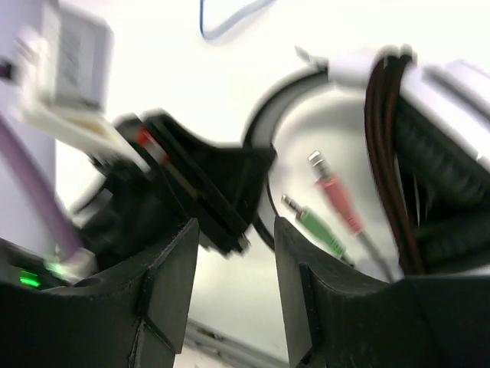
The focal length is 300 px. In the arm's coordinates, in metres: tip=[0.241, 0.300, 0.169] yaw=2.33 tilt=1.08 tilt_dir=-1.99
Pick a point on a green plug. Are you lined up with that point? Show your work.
Green plug: pixel (307, 218)
Going straight down, the gripper lands at: (336, 217)
Offset right in the picture ≈ -0.025 m
Offset up in the picture ≈ -0.001 m
Picture right, in the arm's axes = (cos(yaw), sin(yaw)) = (cos(2.33), sin(2.33)) = (-0.688, 0.725)
Picture up, in the arm's axes = (-sin(yaw), cos(yaw)) = (-0.725, -0.688)
Move = offset right × picture right + offset up × picture up = -0.025 × (-0.688, 0.725) + (-0.001) × (-0.725, -0.688) = (0.018, -0.017) m
New position = tip + move = (0.241, 0.300) + (0.018, -0.017) = (0.259, 0.283) m
Length of the move = √(0.018² + (-0.017)²) = 0.025 m
Lined up (within 0.02 m)? 0.025 ≥ 0.02, so no
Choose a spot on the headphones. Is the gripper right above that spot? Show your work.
Headphones: pixel (427, 111)
Going straight down, the gripper lands at: (336, 217)
Offset right in the picture ≈ 0.080 m
Offset up in the picture ≈ 0.055 m
Picture right, in the arm's axes = (cos(yaw), sin(yaw)) = (cos(2.33), sin(2.33)) = (-0.688, 0.725)
Picture up, in the arm's axes = (-sin(yaw), cos(yaw)) = (-0.725, -0.688)
Move = offset right × picture right + offset up × picture up = 0.080 × (-0.688, 0.725) + 0.055 × (-0.725, -0.688) = (-0.095, 0.020) m
New position = tip + move = (0.241, 0.300) + (-0.095, 0.020) = (0.146, 0.320) m
Length of the move = √((-0.095)² + 0.020²) = 0.097 m
Lined up (within 0.02 m)? 0.097 ≥ 0.02, so no
